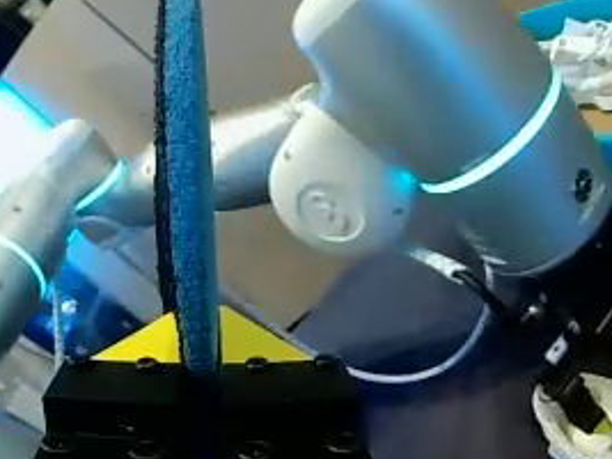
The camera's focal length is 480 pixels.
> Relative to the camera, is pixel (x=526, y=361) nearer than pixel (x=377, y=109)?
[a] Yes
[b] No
[b]
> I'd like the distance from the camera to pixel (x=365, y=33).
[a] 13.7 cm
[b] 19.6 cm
[b]
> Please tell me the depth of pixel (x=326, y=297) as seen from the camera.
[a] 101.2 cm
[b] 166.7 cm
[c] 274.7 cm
[a]
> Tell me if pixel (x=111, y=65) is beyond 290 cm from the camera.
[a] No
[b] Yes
[a]
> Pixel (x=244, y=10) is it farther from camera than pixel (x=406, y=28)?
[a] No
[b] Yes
[b]
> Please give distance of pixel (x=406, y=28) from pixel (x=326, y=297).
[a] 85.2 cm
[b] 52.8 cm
[a]
